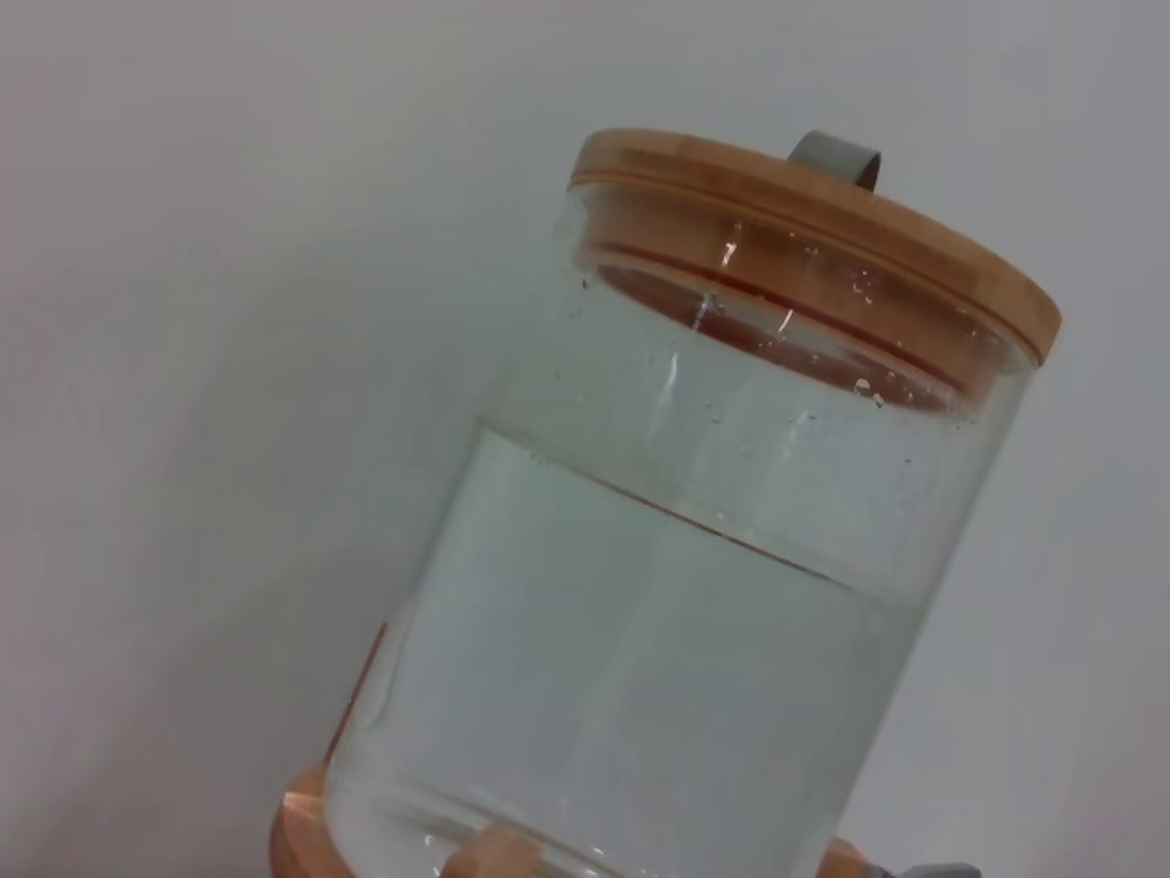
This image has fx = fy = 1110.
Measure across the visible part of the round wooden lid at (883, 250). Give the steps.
True size ≈ 12.9 cm
Edge pixels: (589, 139), (1059, 317)
Apparent size = √((1059 - 589)² + (317 - 139)²) = 503 px
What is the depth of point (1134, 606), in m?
0.735
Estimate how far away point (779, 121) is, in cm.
45.1
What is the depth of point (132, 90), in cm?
34.4
